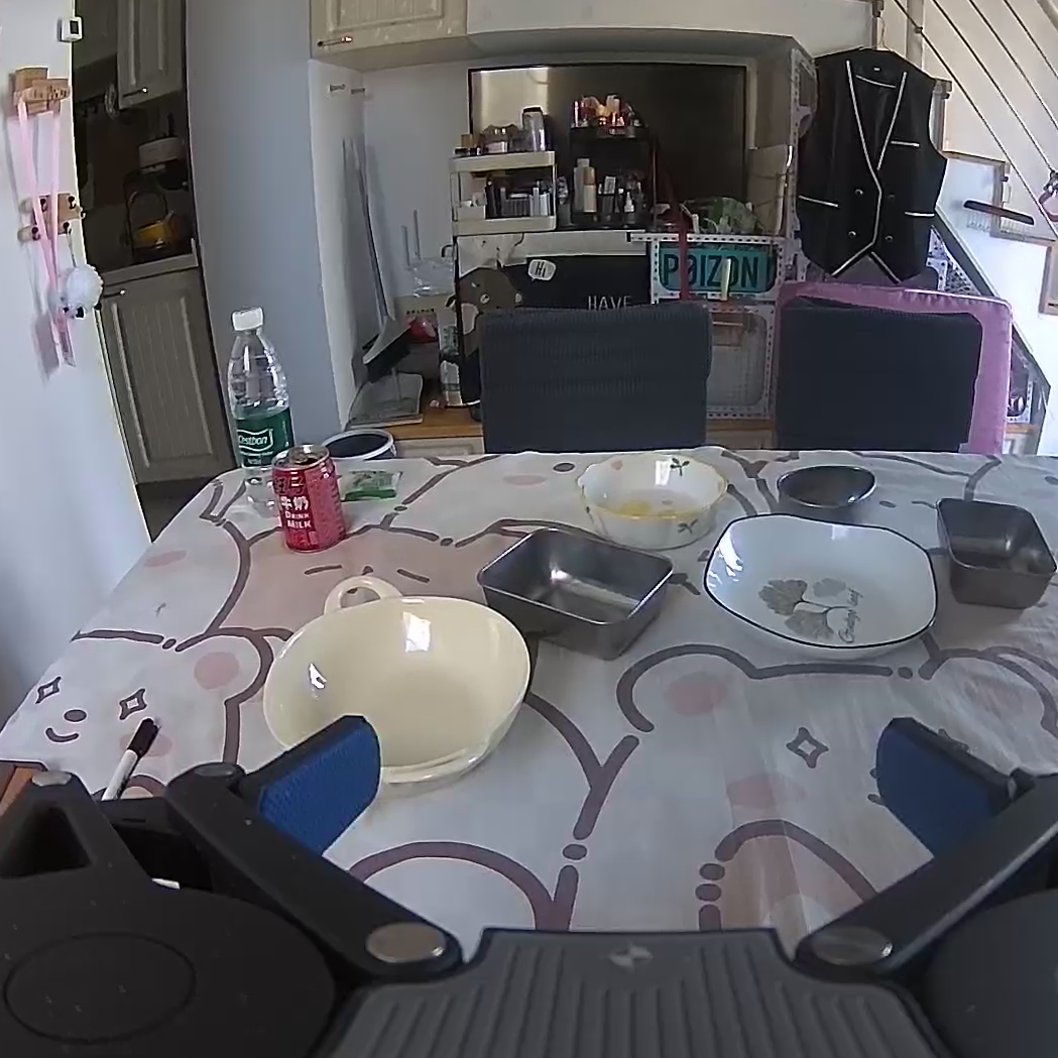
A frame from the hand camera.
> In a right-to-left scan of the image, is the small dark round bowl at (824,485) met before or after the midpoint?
before
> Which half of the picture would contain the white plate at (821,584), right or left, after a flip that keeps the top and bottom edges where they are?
left
